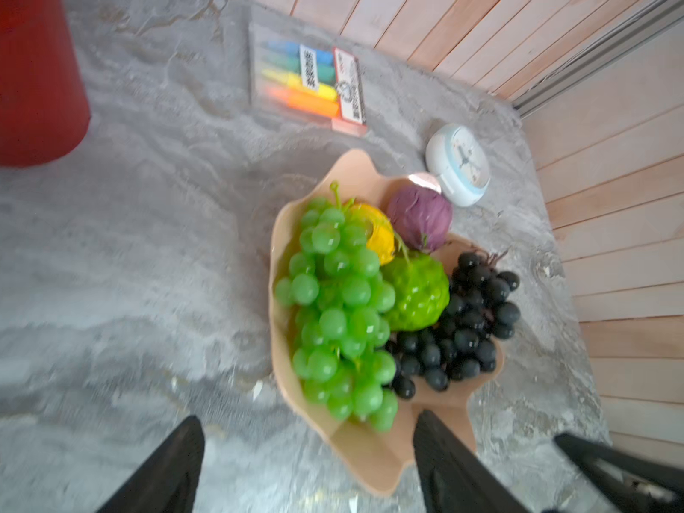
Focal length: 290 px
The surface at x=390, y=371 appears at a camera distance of 0.188 meters.
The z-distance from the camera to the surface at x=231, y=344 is 0.218 meters.
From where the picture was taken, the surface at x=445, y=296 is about 0.259 meters away.
